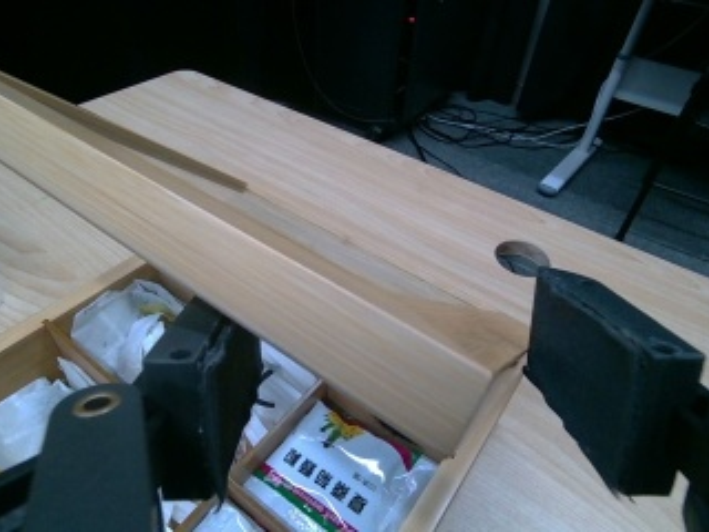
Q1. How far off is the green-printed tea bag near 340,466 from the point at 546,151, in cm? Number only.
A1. 203.7

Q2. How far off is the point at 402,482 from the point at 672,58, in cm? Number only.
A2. 227.8

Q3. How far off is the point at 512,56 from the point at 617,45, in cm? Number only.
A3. 43.0

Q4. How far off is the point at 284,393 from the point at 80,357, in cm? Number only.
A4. 10.9

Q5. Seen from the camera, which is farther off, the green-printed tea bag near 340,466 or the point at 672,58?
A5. point at 672,58

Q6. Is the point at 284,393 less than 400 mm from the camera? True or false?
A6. true

